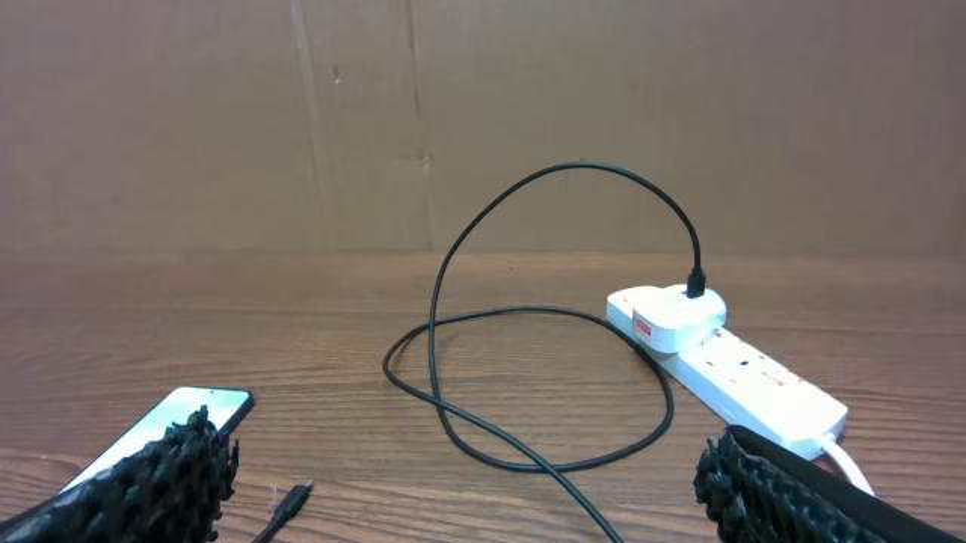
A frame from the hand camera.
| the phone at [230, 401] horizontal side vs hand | Left |
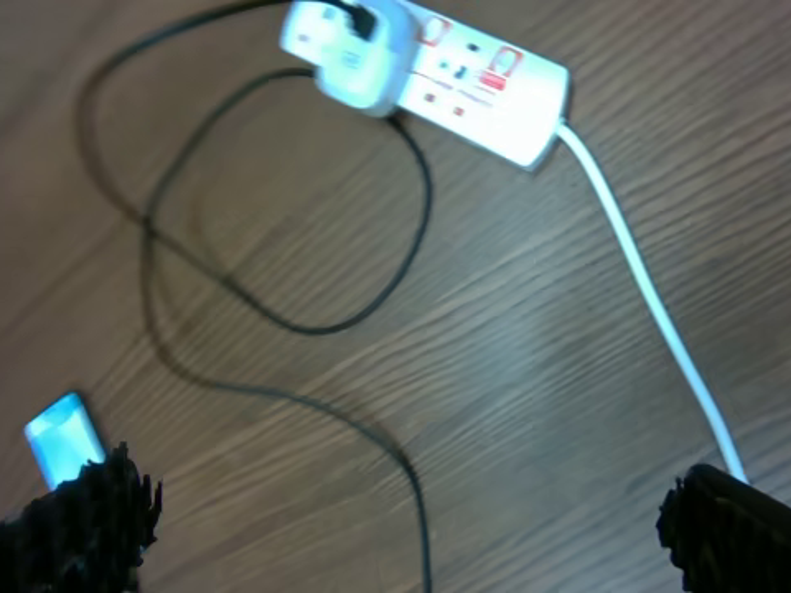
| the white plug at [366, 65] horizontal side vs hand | Left |
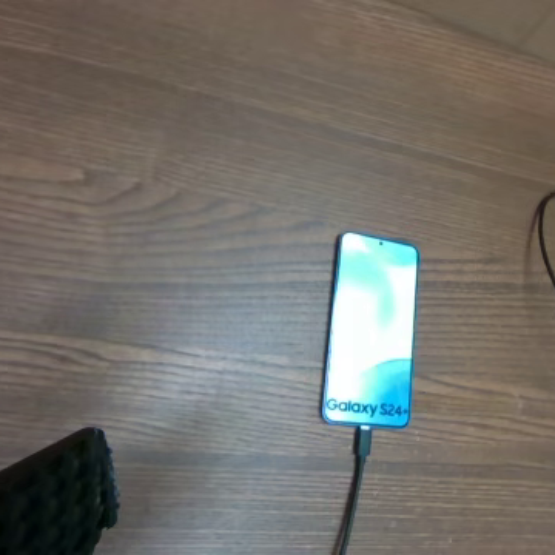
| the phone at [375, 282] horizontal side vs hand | Right |
